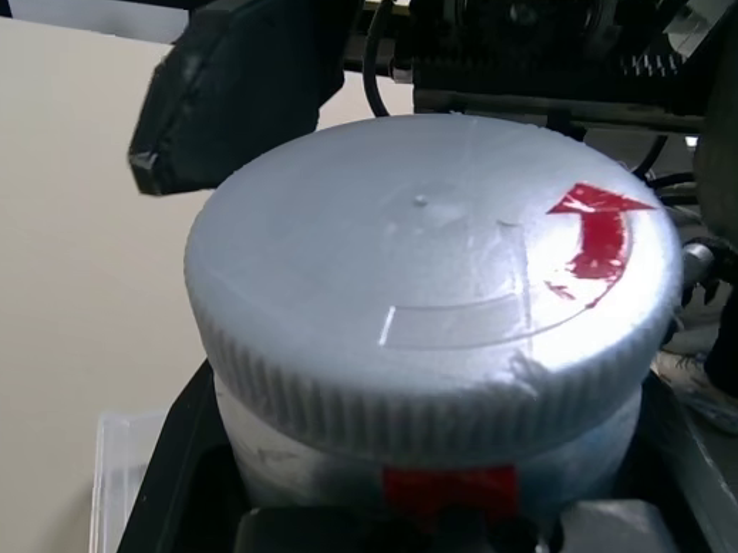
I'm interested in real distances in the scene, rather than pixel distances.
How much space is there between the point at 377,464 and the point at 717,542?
0.132 feet

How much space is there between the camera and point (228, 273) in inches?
2.59

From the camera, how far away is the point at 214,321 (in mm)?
63

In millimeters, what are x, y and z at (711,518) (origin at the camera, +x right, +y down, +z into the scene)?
(41, 29, 65)

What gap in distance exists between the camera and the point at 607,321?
0.058 m

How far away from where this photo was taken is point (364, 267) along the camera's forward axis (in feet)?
0.214

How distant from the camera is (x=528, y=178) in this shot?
78 mm

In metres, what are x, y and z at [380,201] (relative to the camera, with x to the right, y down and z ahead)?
(0.002, -0.010, 0.075)

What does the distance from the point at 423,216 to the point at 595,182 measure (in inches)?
0.98

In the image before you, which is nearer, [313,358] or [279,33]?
[313,358]

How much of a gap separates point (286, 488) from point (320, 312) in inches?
0.99

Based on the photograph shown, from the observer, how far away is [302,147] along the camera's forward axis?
3.46 inches

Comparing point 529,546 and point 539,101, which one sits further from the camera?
point 539,101

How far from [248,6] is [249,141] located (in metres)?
0.024

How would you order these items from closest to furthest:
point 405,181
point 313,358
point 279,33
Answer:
1. point 313,358
2. point 405,181
3. point 279,33

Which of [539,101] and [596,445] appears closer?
[596,445]

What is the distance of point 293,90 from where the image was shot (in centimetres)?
12.2

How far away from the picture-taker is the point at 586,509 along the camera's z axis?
0.061 m

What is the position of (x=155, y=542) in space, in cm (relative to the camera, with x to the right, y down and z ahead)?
(-2.6, 3.3, 6.8)

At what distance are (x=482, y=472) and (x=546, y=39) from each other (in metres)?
0.107

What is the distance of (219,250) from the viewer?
0.226ft

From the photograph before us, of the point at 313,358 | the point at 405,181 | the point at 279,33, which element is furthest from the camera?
the point at 279,33
